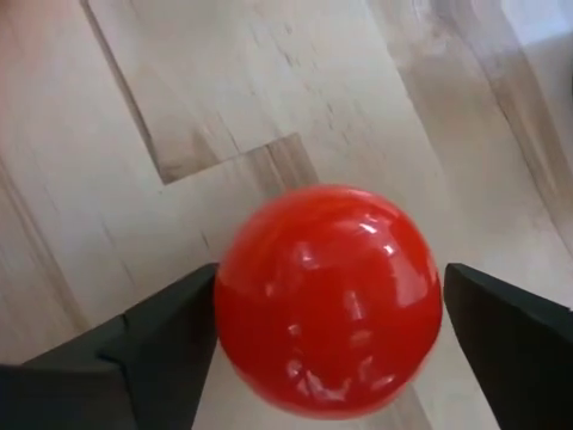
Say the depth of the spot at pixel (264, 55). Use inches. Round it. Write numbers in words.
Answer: five inches
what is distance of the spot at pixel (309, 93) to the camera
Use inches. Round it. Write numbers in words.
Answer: five inches
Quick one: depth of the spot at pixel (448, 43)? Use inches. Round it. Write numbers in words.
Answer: six inches
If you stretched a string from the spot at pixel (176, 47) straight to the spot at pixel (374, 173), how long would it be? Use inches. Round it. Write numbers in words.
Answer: three inches
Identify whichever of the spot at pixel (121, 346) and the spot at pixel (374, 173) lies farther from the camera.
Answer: the spot at pixel (374, 173)
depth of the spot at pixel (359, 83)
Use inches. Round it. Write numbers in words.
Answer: five inches
